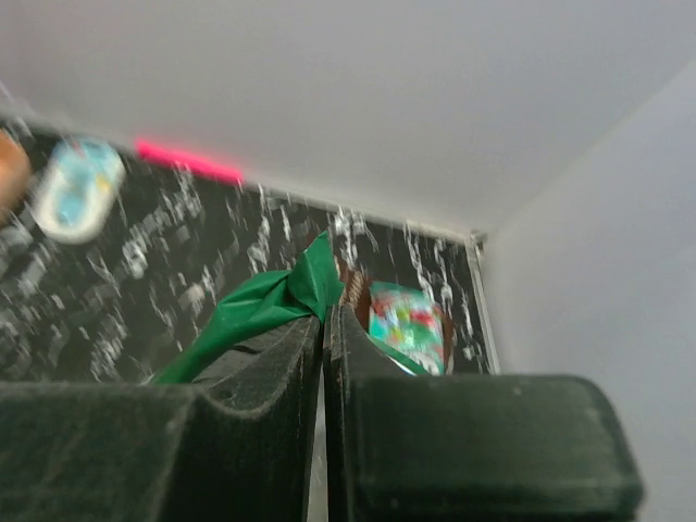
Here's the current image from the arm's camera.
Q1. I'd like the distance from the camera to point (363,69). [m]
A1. Depth: 0.565 meters.

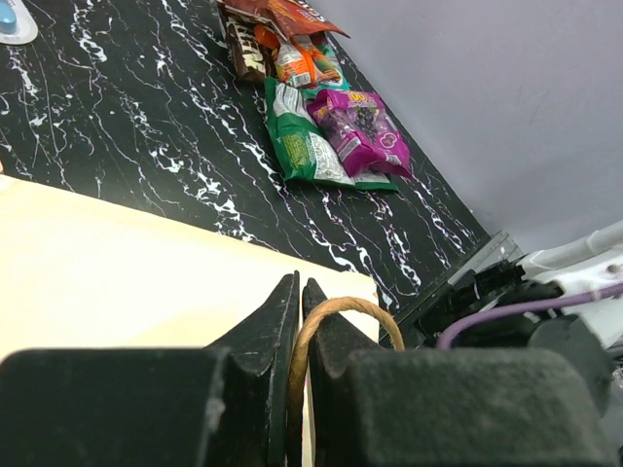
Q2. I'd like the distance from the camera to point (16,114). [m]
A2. Depth: 0.409 meters.

